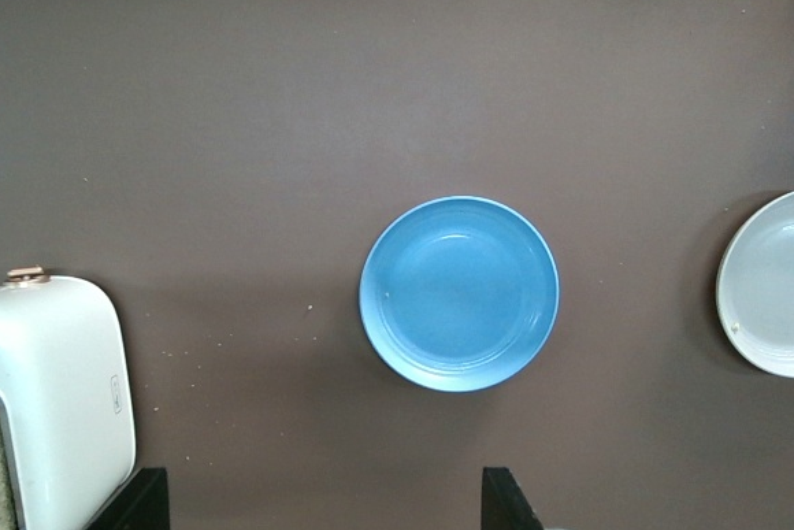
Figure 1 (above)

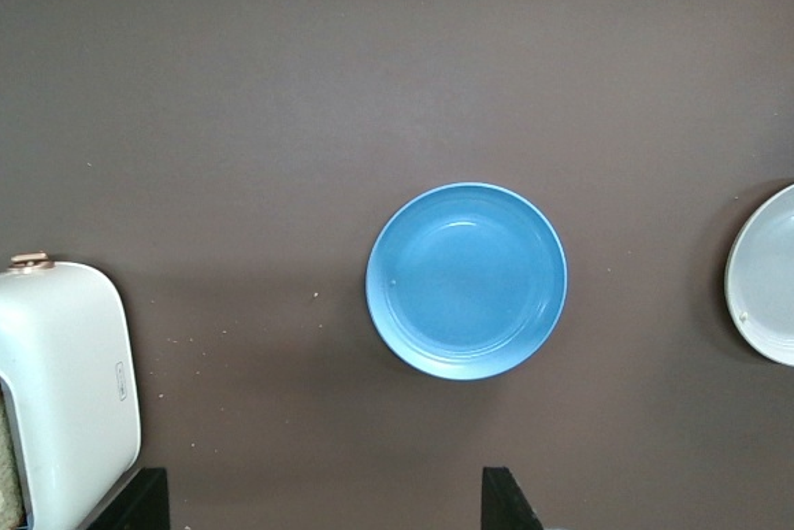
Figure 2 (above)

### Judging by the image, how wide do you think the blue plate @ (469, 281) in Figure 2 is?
19.8 centimeters

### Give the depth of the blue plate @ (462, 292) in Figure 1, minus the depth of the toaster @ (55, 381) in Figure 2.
13.4 centimeters

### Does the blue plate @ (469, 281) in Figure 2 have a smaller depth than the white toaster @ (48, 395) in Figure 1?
No

